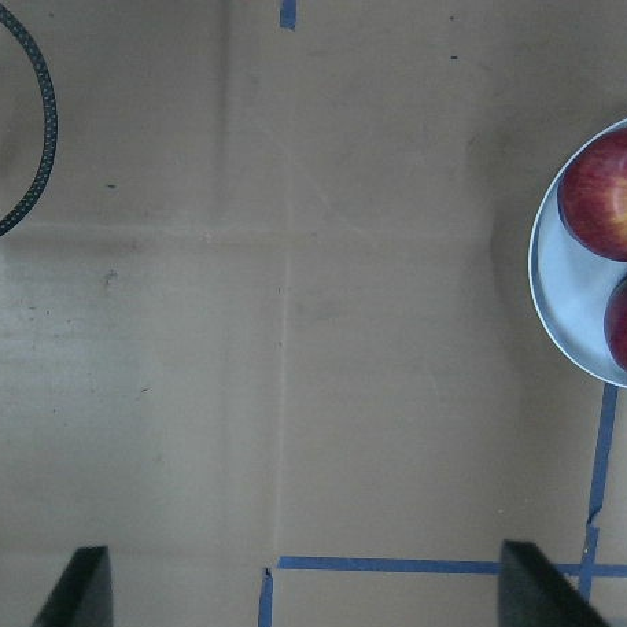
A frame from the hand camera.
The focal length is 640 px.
Relative to the gripper, how far over to the left or right is the apple seen at [624, 188]? A rough figure will do.

0.19 m to the right

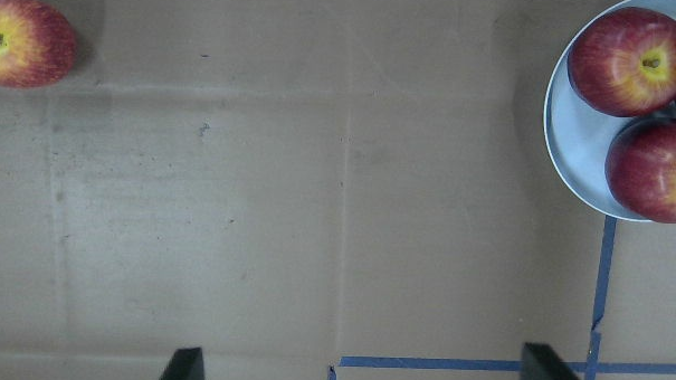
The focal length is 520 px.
Relative to the gripper, how far over to the left or right is the apple seen at [19, 39]? A rough figure will do.

0.23 m to the left

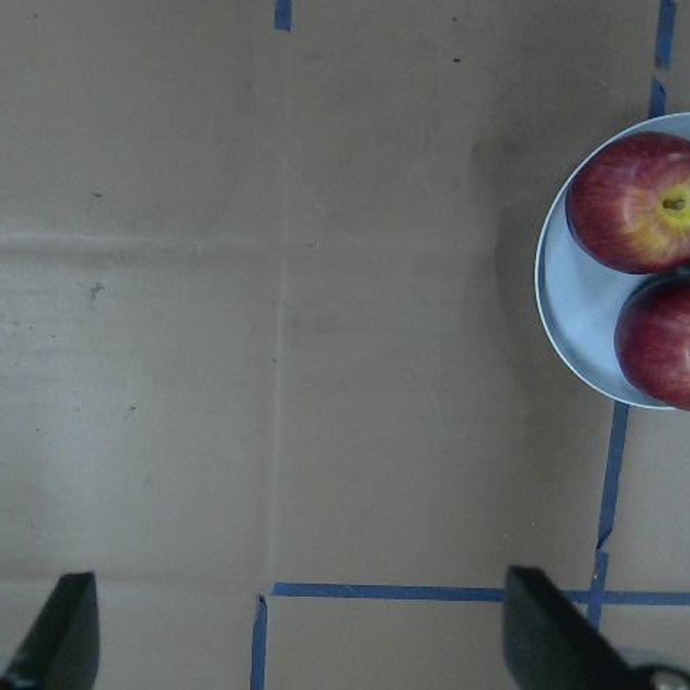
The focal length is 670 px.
Relative to the gripper, how far over to the left or right is the apple seen at [636, 197]? A rough figure will do.

0.19 m to the right

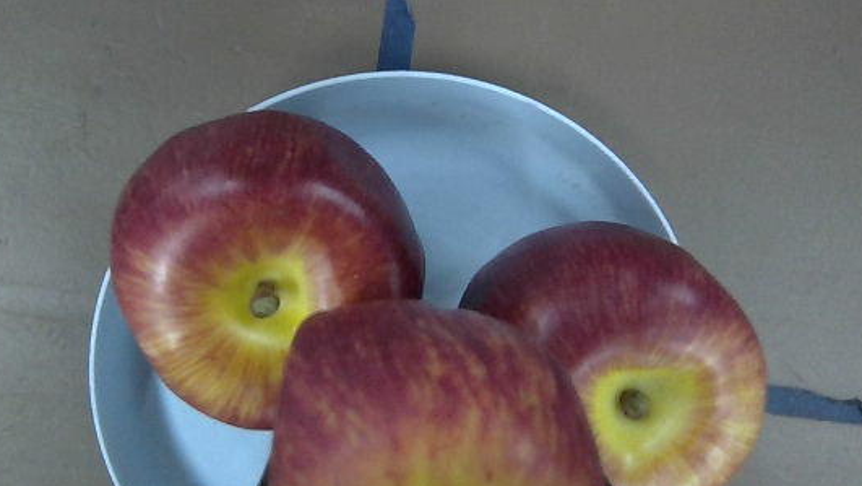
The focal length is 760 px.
Relative to the gripper, how far over to the left or right is the apple seen at [260, 221]? A rough figure will do.

0.04 m to the left

